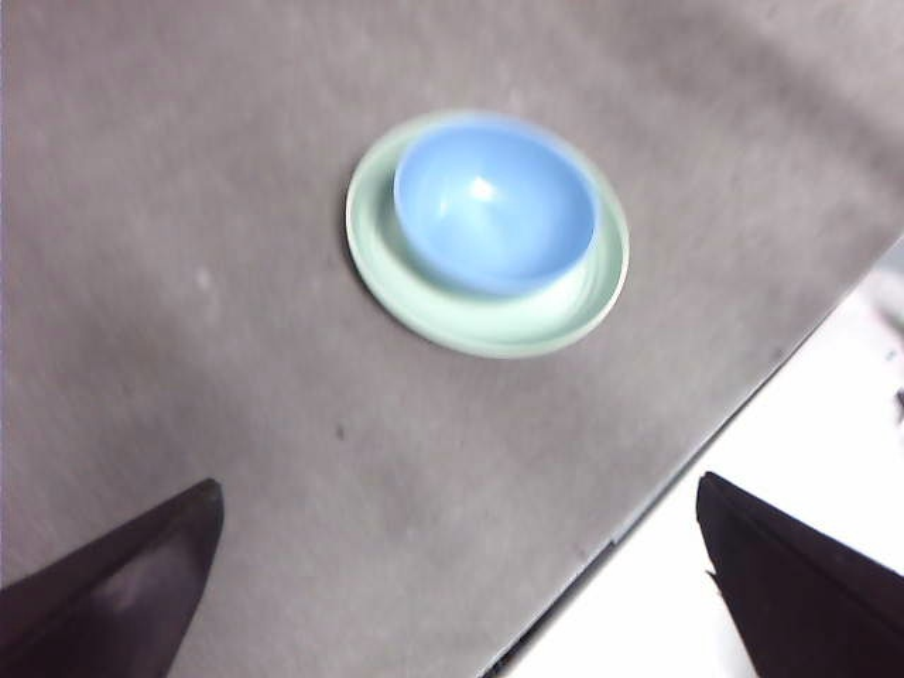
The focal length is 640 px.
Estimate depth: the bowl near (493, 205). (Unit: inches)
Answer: The depth is 18.7in.
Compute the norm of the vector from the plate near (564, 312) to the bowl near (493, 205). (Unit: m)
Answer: Approximately 0.098m.
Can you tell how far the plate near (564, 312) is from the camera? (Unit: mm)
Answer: Roughly 448mm.
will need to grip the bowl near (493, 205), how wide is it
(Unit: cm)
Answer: roughly 13.4cm
